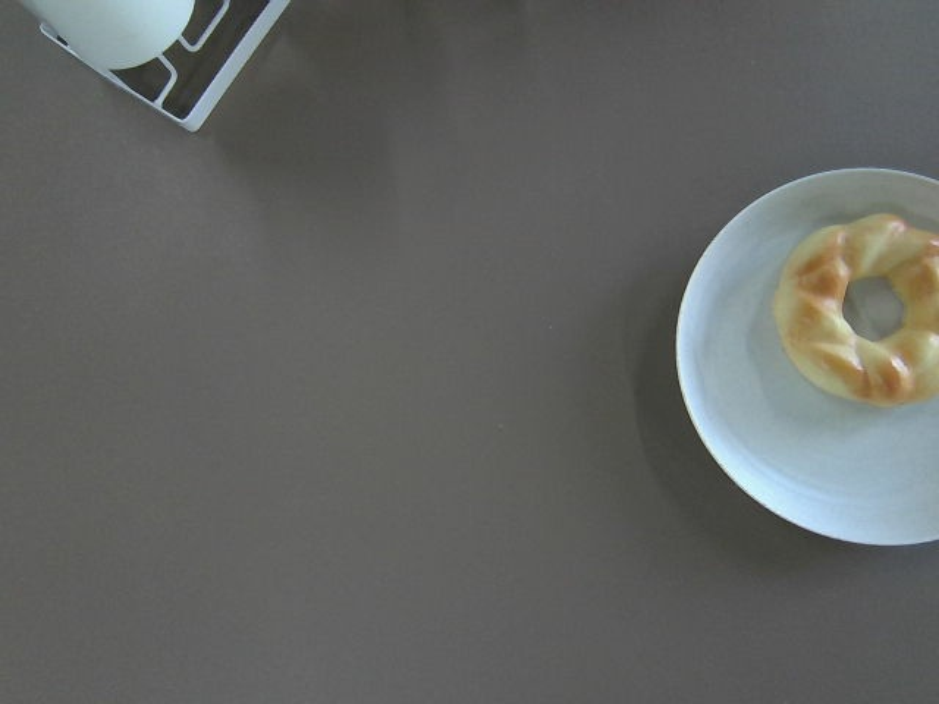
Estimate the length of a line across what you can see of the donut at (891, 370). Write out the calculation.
Actual span ≈ 9.6 cm
Opposite edges: (856, 220), (856, 399)
Apparent span = 399 - 220 = 179 px
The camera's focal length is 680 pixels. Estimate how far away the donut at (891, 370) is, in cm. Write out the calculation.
Depth = focal length * actual span / apparent span = 680 * 9.6 / 179 = 36.5 cm
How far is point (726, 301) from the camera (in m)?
0.384
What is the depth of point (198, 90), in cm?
43.5
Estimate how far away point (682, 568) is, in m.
0.372
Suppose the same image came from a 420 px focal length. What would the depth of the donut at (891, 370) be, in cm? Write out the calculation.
Depth = focal length * actual span / apparent span = 420 * 9.6 / 179 = 22.5 cm
